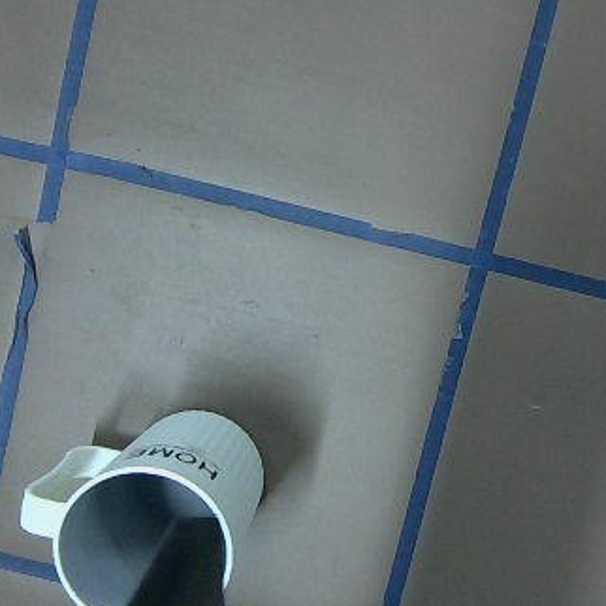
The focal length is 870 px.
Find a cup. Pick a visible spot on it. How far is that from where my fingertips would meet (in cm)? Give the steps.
Where the fingertips would meet: at (481, 540), depth ≈ 16.0 cm
Cup: at (104, 507), depth ≈ 45.2 cm
Ahead = object depth − fingertip depth = 45.2 − 16.0 = 29.2 cm
Right of the fingertips ≈ -17.2 cm
Down from the fingertips ≈ 8.7 cm
Straight-line distance = √(ahead² + right² + down²) = √(29.2² + (-17.2)² + 8.7²) = 35.0 cm
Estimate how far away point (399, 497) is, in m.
0.504
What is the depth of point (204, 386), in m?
0.500
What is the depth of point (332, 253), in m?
0.491
